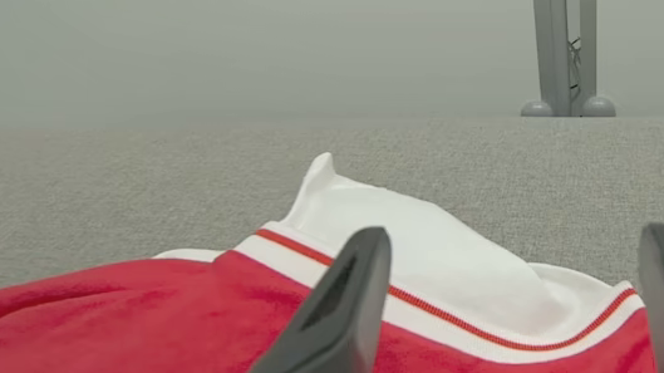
> Depth of the point at (44, 116) from the viewer?
Approximately 100 cm.
> Can you tell me which is farther away, the point at (412, 180) or the point at (623, 49)?
The more distant is the point at (623, 49).
> Which is nearer to us in this shot, the point at (231, 263) or the point at (14, 21)?
The point at (231, 263) is nearer the lens.
> Which is the closer of the two, the point at (67, 310) or the point at (290, 185)?
the point at (67, 310)
> Distance between the point at (44, 116) and the point at (14, 21) please
Roughly 14 cm.
> Kindly provide the distance between the point at (67, 310) and the point at (623, 49).
Around 59 cm.
